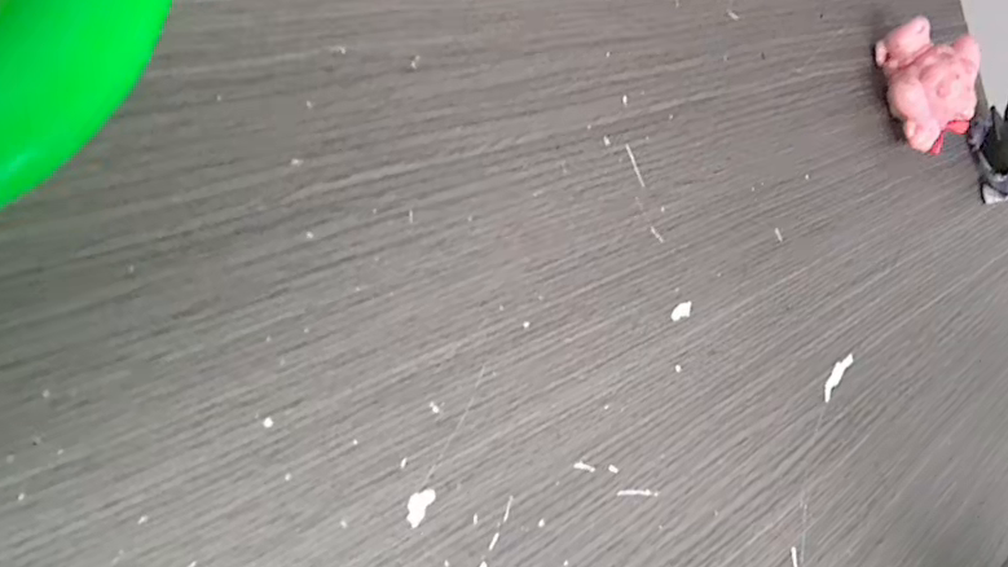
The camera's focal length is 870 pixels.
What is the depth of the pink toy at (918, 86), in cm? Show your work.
Physical size ≈ 5.3 cm
Endpoints: (887, 96), (978, 70)
Apparent size = √((978 - 887)² + (96 - 70)²) = 95 px
Distance from the camera = focal length · physical size / apparent size = 870 · 5.3 / 95 = 48.5 cm
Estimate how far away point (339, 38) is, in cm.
25.8
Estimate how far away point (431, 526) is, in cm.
25.5
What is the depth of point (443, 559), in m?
0.256
